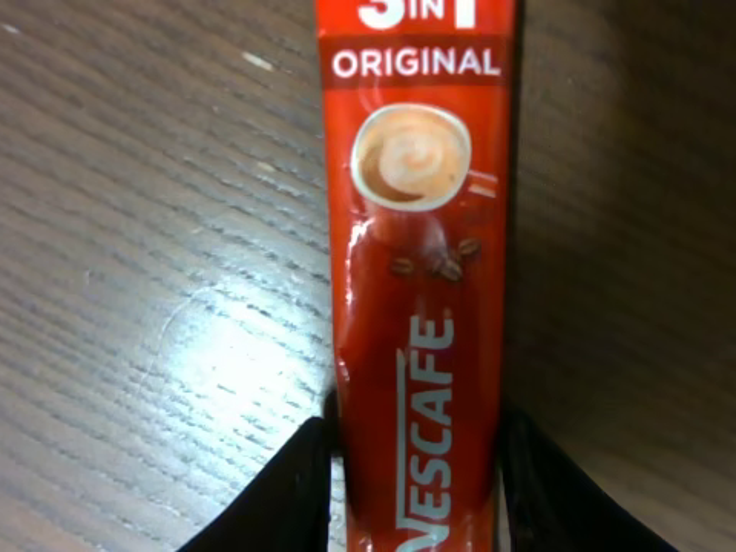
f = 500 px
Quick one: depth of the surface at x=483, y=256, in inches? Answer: 3.1 in.
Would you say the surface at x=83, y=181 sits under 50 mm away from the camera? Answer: No.
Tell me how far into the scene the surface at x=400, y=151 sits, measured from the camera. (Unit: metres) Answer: 0.077 m.
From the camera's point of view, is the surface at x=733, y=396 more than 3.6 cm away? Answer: Yes.
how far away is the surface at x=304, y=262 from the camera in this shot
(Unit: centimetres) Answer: 9.3 cm.
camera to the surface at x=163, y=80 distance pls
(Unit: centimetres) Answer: 8.9 cm.
